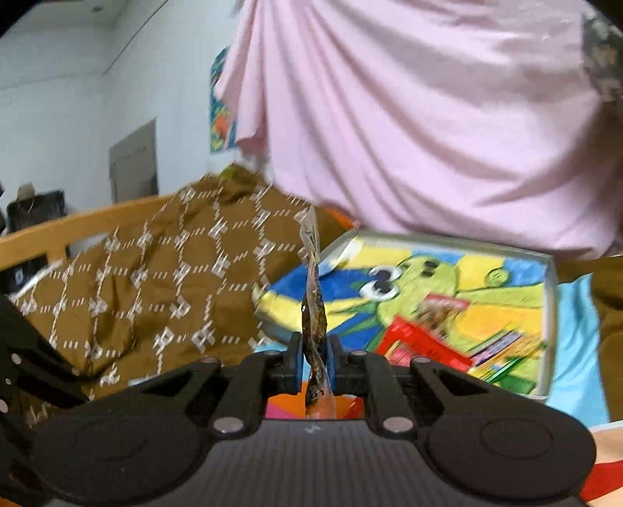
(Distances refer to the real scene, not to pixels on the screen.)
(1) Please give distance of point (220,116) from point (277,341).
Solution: Estimated: 761 millimeters.
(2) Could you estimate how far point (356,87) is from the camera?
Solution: About 494 millimeters from the camera.
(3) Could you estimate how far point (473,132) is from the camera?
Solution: Looks like 391 millimeters.
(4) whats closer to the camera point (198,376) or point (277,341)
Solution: The closer one is point (198,376).
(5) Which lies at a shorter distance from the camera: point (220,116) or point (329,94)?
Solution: Pretty sure it's point (329,94).
